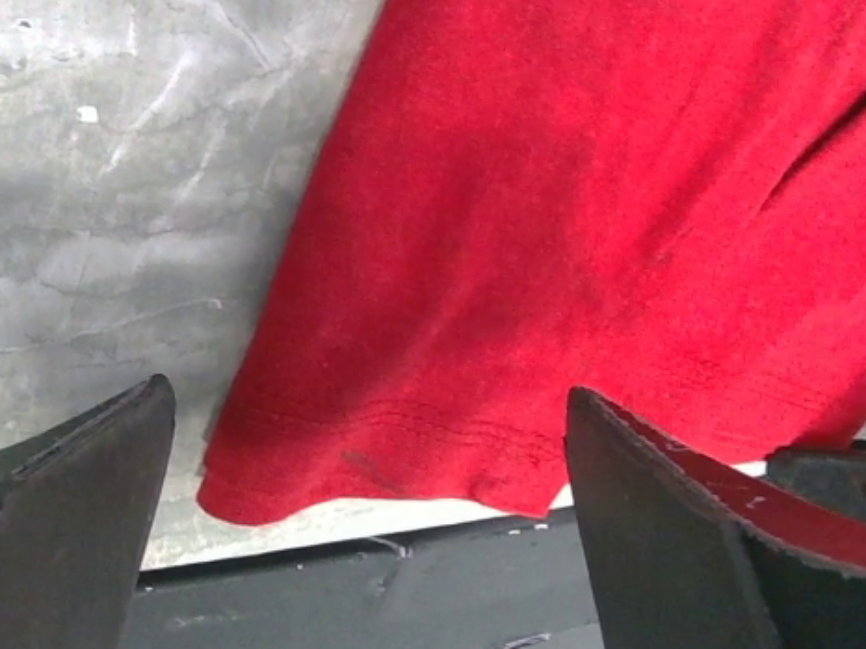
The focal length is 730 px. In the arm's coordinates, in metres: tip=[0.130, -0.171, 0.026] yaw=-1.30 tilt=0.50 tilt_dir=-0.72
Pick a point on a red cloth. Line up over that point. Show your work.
Red cloth: pixel (655, 155)
Spot straight below the gripper: (341, 360)
Error right in the image ~ 0.075 m
Error up in the image ~ 0.036 m
Image right, in the arm's axes = (cos(yaw), sin(yaw)) = (cos(-1.30), sin(-1.30)) = (0.267, -0.964)
Image up, in the arm's axes = (-sin(yaw), cos(yaw)) = (0.964, 0.267)
Move = error right * image right + error up * image up = 0.075 * (0.267, -0.964) + 0.036 * (0.964, 0.267) = (0.055, -0.063) m
Goal = tip + move = (0.130, -0.171) + (0.055, -0.063) = (0.185, -0.234) m
Distance to move = sqrt(0.055**2 + (-0.063)**2) = 0.084 m
Lined up to begin with (within 0.02 m)? 0.084 >= 0.02, so no
